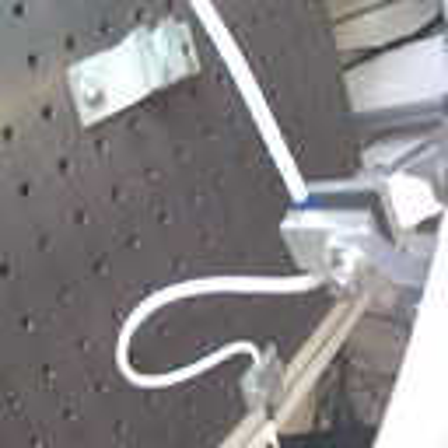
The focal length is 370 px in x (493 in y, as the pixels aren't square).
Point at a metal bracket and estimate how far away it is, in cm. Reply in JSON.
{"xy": [148, 64], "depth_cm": 20.2}
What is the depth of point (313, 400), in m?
1.36
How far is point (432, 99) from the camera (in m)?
1.03
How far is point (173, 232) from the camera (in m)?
0.25
